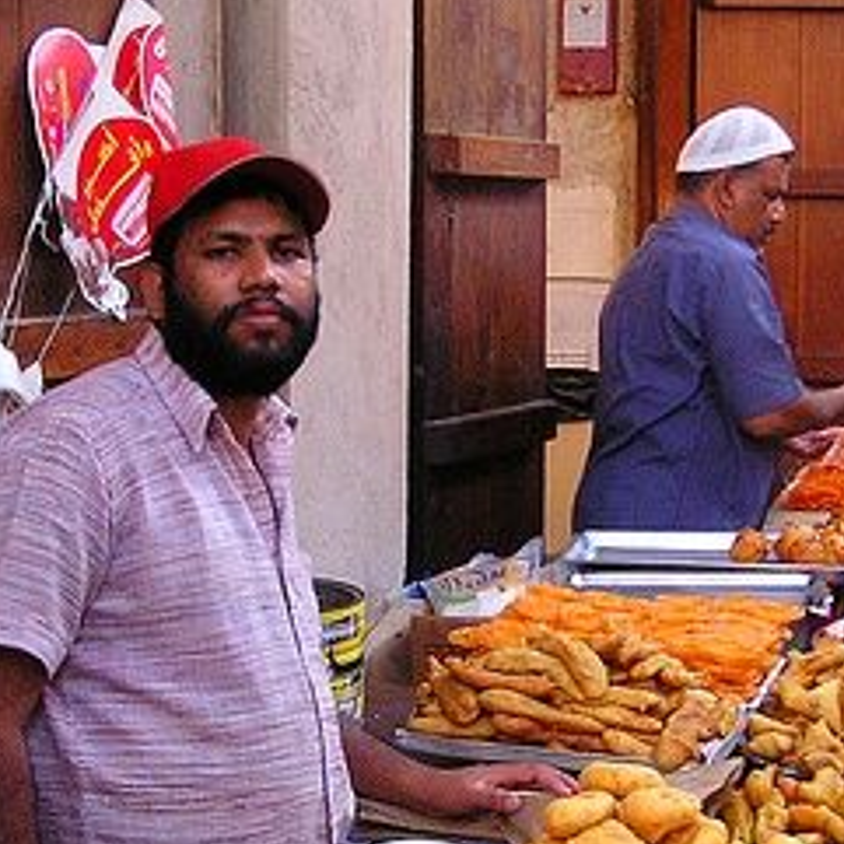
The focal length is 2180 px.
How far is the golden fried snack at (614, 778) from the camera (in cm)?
266.6
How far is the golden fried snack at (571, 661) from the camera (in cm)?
368.6
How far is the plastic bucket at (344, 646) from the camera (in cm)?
382.2
